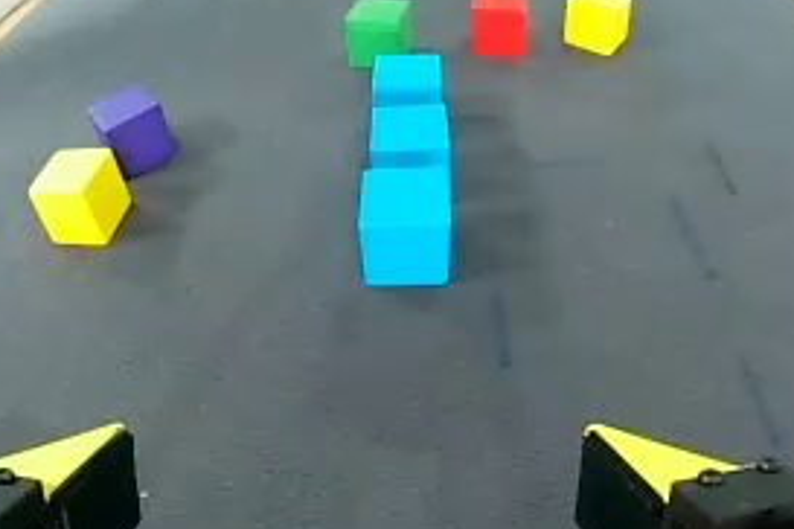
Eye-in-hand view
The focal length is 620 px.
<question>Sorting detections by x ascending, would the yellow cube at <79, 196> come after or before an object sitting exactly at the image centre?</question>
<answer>before</answer>
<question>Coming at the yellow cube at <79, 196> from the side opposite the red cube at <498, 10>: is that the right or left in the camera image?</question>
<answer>left</answer>
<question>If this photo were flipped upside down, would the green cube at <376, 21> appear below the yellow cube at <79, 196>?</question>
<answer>yes</answer>
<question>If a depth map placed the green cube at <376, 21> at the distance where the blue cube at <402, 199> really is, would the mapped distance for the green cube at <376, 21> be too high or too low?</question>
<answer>too low</answer>
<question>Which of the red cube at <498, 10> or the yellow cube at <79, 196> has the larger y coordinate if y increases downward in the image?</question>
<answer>the yellow cube</answer>
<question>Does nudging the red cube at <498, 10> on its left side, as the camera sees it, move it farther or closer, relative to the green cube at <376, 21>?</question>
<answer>farther</answer>
